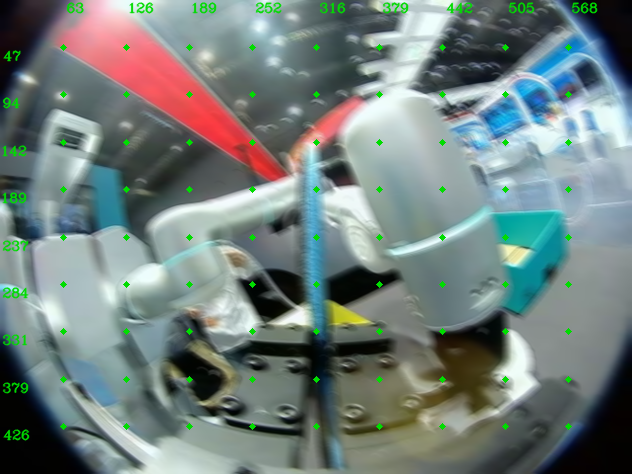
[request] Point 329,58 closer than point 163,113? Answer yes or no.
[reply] no
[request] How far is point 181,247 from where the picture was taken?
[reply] 0.31 metres
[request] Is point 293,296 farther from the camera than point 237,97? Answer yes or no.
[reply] no
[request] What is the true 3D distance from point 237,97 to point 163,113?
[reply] 2.14 metres
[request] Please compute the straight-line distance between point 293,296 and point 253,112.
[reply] 5.52 metres
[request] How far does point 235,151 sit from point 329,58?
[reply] 4.06 metres
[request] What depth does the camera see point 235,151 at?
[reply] 6.03 metres
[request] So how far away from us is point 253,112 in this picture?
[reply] 5.45 metres
